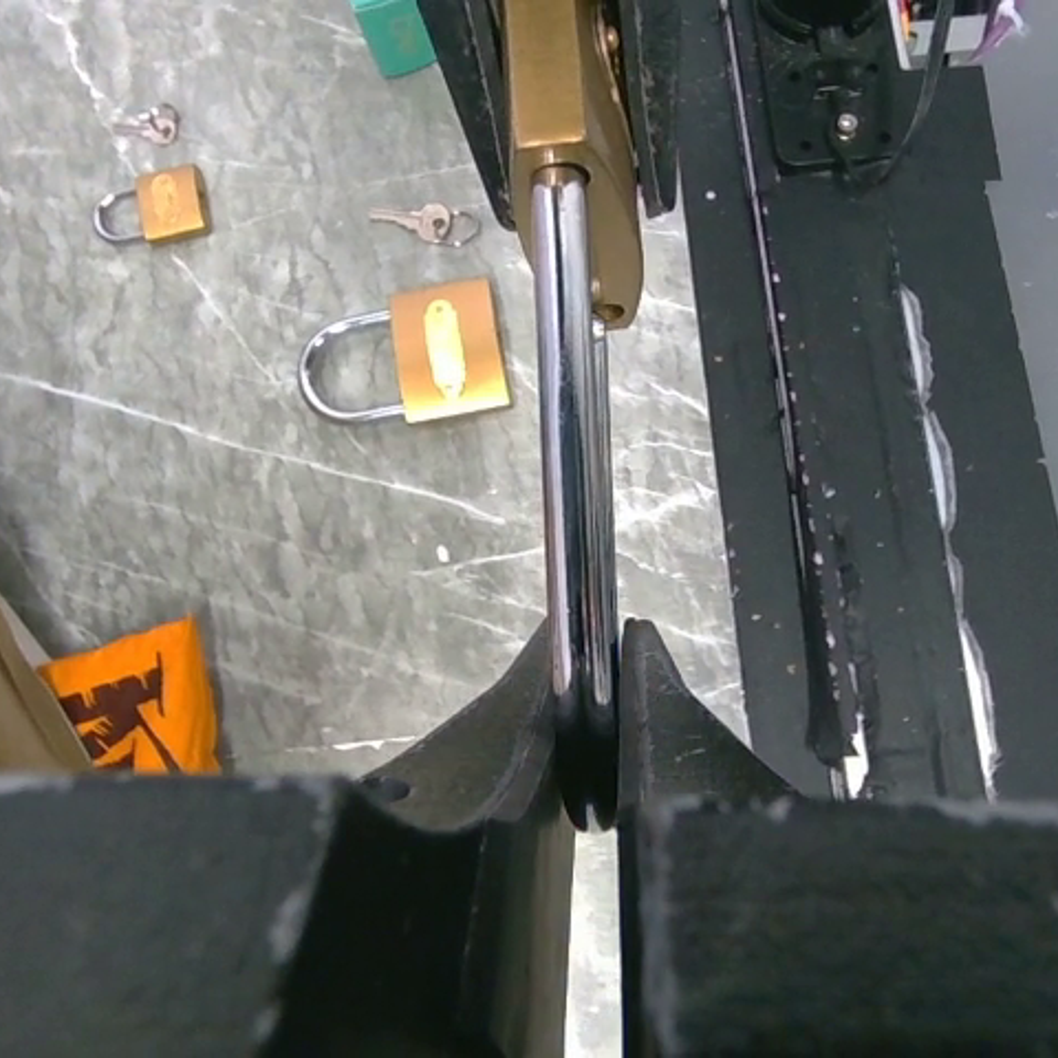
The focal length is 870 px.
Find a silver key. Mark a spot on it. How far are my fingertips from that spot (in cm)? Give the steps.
Where the fingertips would meet: pixel (608, 637), depth ≈ 14.9 cm
Silver key: pixel (441, 225), depth ≈ 43.9 cm
Ahead = object depth - fingertip depth = 43.9 - 14.9 = 29.0 cm
Right of the fingertips ≈ -9.7 cm
Down from the fingertips ≈ -17.5 cm
Total distance = sqrt(ahead^2 + right^2 + down^2) = sqrt(29.0^2 + (-9.7)^2 + (-17.5)^2) = 35.2 cm
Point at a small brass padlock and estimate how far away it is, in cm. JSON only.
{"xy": [173, 210], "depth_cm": 43.3}
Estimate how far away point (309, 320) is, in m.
0.433
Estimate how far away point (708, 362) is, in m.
0.435
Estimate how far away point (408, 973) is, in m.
0.043
